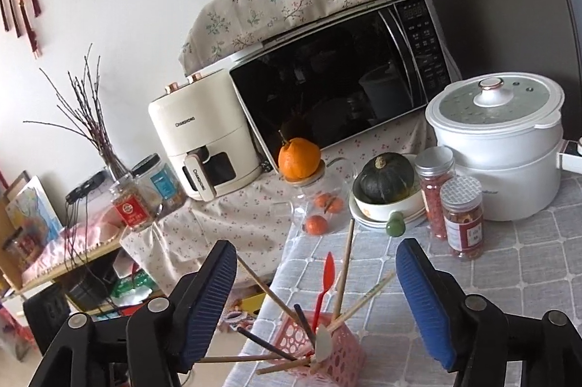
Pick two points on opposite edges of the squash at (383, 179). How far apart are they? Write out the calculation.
Physical span ≈ 8.3 cm
Edge pixels: (378, 155), (389, 202)
Span in pixels = √((389 - 378)² + (202 - 155)²) = 48 px
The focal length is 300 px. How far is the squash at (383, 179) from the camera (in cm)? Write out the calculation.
Depth = focal length · physical span / span in pixels = 300 · 8.3 / 48 = 51.9 cm
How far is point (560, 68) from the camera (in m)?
0.44
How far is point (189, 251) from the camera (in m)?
0.73
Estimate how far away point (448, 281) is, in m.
0.09
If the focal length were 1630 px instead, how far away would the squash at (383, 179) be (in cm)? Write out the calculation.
Depth = focal length · physical span / span in pixels = 1630 · 8.3 / 48 = 281.9 cm
